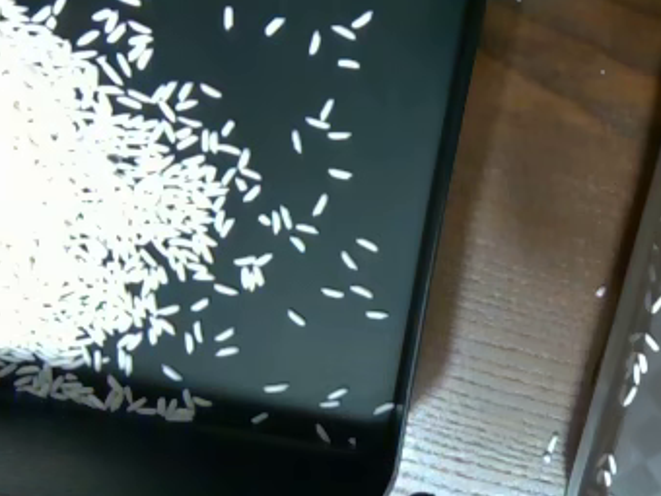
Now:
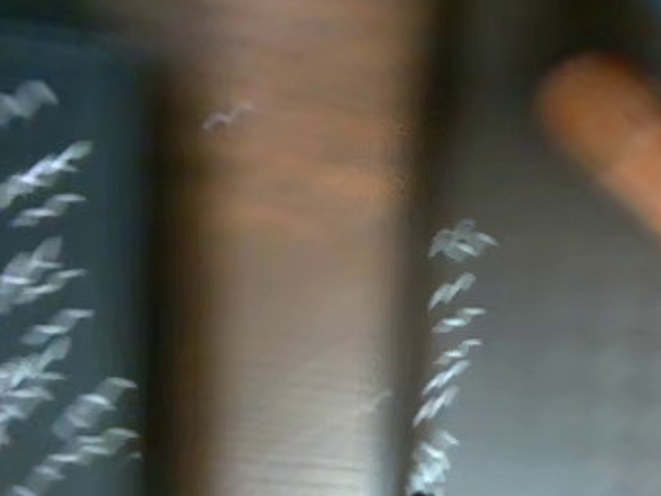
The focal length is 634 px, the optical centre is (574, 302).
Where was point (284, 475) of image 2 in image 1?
[510, 343]
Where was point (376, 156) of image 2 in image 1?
[648, 61]
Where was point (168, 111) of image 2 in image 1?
out of view
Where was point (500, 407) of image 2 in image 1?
out of view
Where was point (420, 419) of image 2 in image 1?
[642, 313]
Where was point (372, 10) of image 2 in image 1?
out of view
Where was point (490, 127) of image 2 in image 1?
out of view
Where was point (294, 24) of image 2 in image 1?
out of view
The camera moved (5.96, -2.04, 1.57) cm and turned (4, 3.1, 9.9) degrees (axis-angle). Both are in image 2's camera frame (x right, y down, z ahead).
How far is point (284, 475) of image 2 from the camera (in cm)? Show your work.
In image 1: (510, 343)
Lens distortion: small
With the camera's turn undone = (510, 343) rotated by (-4, -3.1, -9.9) degrees = (487, 402)
Parallax in x = 487 - 284 = 203 px
Pixels from centre = 487 - 574 = -87 px
Depth = (focal length × move right - pixels from centre × move ahead) / parallax = (634 × 5.96 - (-87) × 1.57) / 203 = (3778.64 - (-136.59)) / 203 = 3915.23 / 203 = 19.3 cm
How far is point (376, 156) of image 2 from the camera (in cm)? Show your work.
In image 1: (648, 61)
Lens distortion: small
With the camera's turn undone = (648, 61) rotated by (-4, -3.1, -9.9) degrees = (575, 105)
Parallax in x = 575 - 376 = 199 px
Pixels from centre = 575 - 574 = 1 px
Depth = (focal length × move right - pixels from centre × move ahead) / parallax = (634 × 5.96 - 1 × 1.57) / 199 = (3778.64 - 1.57) / 199 = 3777.07 / 199 = 19.0 cm
